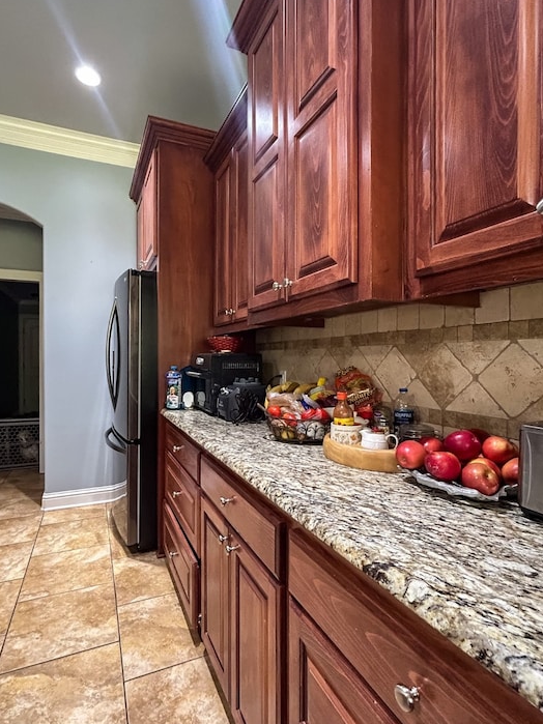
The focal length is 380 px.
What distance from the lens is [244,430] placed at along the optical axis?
1518mm

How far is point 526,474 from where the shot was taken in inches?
27.9

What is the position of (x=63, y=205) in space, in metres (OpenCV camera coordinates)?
(-1.61, -1.21, 2.86)

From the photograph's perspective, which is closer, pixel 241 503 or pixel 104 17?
pixel 241 503

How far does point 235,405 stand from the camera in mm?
1686

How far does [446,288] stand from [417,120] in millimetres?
401

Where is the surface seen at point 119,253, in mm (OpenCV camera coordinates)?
(-1240, -887, 3041)

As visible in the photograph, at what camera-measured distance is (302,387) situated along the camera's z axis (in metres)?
1.67

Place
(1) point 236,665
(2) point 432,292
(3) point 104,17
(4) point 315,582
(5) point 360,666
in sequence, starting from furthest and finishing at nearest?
(3) point 104,17 > (1) point 236,665 > (2) point 432,292 > (4) point 315,582 > (5) point 360,666

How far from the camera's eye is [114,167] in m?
3.00

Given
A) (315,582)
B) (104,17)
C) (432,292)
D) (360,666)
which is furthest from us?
(104,17)

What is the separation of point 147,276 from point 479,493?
198cm

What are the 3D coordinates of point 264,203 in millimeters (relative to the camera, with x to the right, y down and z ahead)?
(-29, -611, 1475)

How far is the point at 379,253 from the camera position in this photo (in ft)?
3.12

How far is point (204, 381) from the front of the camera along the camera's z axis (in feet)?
6.71

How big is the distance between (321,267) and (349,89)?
44cm

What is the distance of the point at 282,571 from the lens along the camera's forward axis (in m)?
0.84

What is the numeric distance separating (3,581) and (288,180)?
2.37m

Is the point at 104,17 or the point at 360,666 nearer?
the point at 360,666

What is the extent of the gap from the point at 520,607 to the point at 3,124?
3656 mm

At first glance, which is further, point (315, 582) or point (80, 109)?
point (80, 109)

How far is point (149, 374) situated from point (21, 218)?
2.44m

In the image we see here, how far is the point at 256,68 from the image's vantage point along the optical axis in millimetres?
1487
